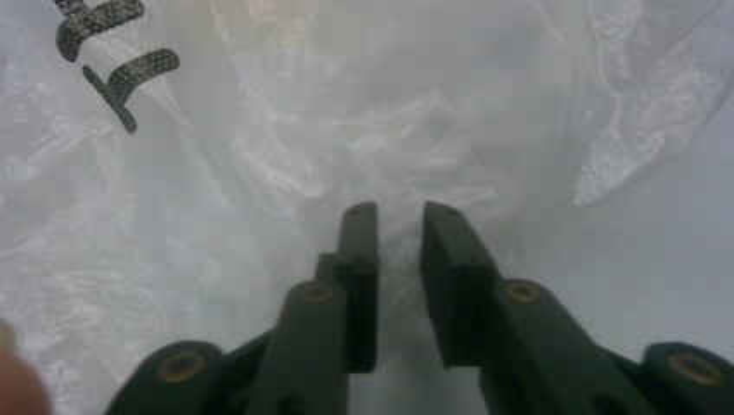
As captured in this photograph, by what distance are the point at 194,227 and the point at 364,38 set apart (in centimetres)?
8.8

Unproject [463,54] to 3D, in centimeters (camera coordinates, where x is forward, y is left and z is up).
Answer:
(13.1, -3.4, 5.3)

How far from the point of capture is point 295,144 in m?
0.129

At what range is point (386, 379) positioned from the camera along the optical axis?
0.103 m

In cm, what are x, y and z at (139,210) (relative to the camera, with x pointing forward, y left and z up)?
(12.3, 7.5, -0.1)

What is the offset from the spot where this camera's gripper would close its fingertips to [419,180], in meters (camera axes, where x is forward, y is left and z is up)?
(0.012, -0.009, 0.015)

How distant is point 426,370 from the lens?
0.102 meters

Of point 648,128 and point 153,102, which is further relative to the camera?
point 153,102

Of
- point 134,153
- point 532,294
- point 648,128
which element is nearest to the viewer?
point 532,294

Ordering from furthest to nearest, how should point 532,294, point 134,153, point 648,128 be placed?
point 134,153 → point 648,128 → point 532,294

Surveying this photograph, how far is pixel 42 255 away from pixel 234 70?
8.6 centimetres

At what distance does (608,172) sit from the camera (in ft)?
0.360

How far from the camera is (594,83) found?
12.1 cm

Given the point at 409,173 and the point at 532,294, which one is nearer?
the point at 532,294

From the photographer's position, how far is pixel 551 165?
0.385 ft

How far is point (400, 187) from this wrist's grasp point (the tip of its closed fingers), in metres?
0.018

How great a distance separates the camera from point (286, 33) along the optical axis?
13.6 cm

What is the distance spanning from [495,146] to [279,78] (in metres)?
0.079

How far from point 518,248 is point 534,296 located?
0.162 feet

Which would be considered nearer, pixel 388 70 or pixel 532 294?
pixel 532 294

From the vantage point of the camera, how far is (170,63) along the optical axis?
134mm

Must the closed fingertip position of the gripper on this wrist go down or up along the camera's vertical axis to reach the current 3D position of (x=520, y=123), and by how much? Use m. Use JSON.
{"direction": "up", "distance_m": 0.034}

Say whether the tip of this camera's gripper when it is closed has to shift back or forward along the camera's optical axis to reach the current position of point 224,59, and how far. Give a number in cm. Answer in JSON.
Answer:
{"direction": "forward", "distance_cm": 2.4}

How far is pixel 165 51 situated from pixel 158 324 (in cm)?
9.5

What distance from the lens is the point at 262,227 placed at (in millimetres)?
119

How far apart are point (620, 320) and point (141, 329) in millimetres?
144

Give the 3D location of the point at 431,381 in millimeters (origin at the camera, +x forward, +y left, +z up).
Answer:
(101, -18, -47)
